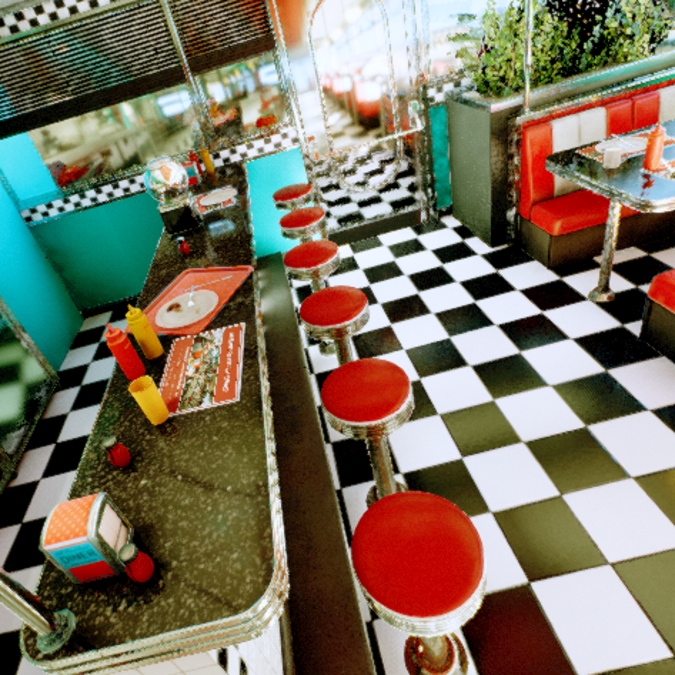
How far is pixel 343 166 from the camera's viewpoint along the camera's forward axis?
176 inches

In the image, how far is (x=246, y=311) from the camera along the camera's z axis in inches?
76.1

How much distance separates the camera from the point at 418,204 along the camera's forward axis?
483 cm

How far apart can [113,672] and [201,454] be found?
53 centimetres

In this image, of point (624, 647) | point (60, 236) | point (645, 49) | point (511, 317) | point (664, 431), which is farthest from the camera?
point (60, 236)

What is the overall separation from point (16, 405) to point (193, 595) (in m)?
2.99

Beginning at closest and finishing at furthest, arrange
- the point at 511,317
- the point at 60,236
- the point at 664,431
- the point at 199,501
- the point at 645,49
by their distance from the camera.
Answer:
the point at 199,501, the point at 664,431, the point at 511,317, the point at 645,49, the point at 60,236

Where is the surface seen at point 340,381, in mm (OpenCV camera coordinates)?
(3, 186, 1946)

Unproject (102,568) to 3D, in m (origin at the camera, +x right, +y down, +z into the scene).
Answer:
(-0.56, 0.54, 1.03)

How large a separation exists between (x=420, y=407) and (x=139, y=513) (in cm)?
198

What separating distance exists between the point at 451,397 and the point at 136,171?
3429 millimetres

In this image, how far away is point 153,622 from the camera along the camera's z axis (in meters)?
0.96

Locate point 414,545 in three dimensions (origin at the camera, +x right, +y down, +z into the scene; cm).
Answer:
(21, 59, 133)

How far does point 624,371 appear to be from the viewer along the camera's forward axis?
2.83m

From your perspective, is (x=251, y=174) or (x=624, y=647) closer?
(x=624, y=647)

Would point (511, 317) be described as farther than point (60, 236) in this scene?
No

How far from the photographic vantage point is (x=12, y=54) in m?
3.36

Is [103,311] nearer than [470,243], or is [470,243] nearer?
[470,243]

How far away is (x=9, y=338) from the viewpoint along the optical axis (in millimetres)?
3264

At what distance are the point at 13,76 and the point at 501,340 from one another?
4.40 meters

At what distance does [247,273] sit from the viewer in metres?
2.19

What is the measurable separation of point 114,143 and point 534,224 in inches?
146

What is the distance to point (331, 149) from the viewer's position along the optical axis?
4.32 m
